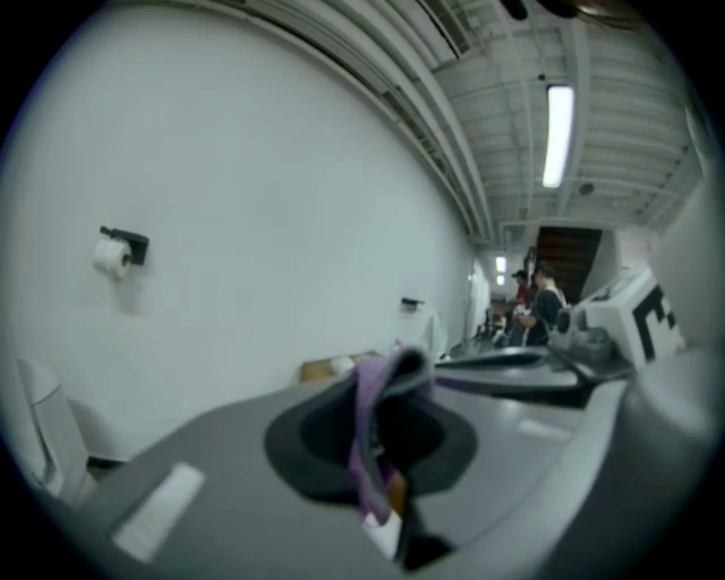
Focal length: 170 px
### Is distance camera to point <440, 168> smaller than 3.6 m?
yes

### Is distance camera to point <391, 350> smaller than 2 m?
yes

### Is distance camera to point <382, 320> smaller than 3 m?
yes

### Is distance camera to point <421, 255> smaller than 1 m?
no

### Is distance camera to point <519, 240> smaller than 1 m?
no

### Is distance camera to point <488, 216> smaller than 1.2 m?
no

